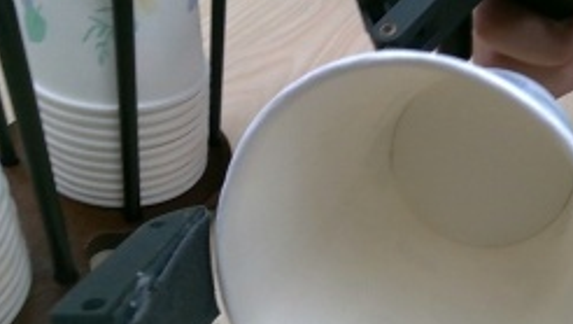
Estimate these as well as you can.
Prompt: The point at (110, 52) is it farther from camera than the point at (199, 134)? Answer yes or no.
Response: No.

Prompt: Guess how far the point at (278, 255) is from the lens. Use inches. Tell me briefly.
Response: Estimated at 4 in.

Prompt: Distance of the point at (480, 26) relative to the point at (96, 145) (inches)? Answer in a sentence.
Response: It's about 6 in.

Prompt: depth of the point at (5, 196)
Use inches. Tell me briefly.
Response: Around 7 in.

